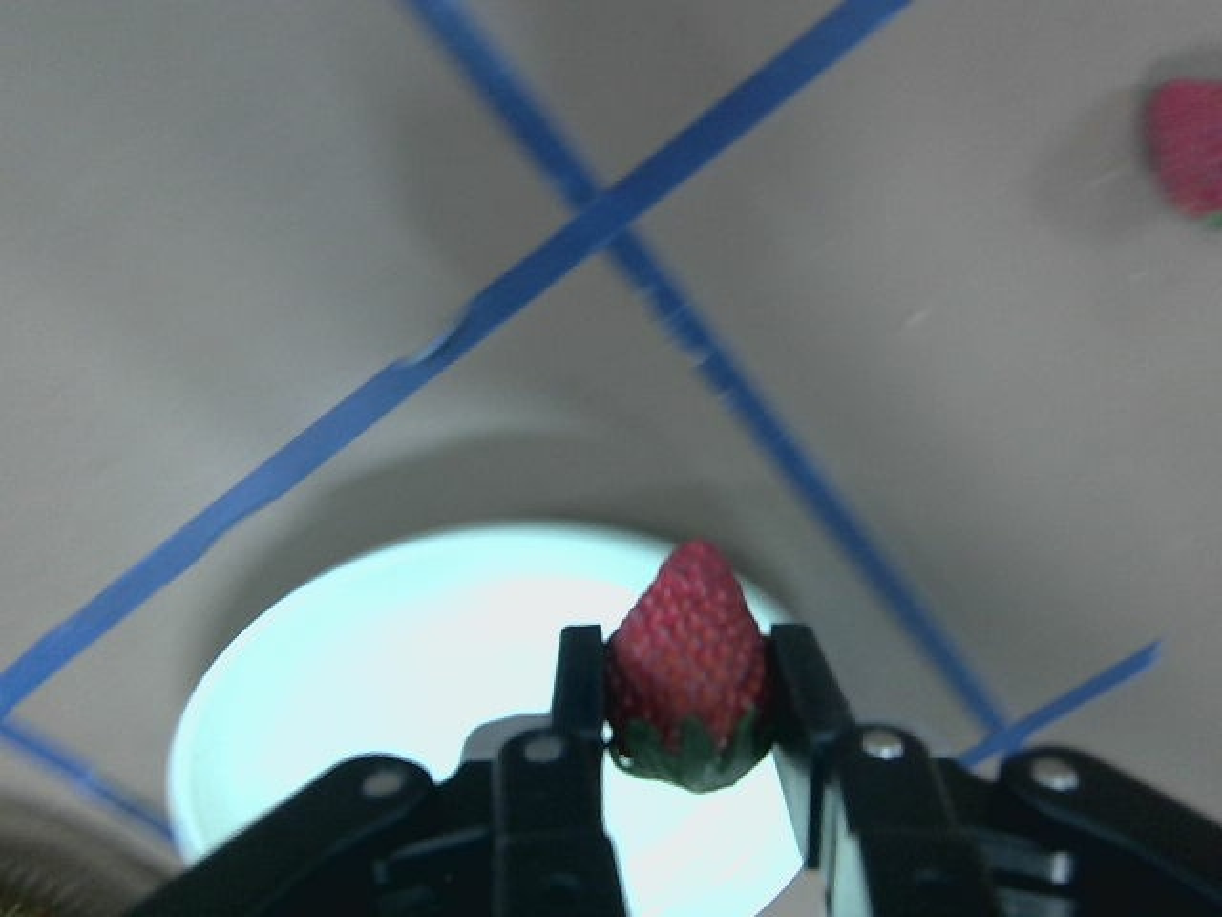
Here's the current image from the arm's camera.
Fingers open to 0.01 m. Is the red strawberry at (690,650) too wide for them? (yes/no)
Yes
Which horizontal direction in the frame leads the red strawberry at (690,650) to the plate at (426,639)?
left
Relative to the red strawberry at (690,650), is the plate at (426,639) closer to or farther from the camera?
farther
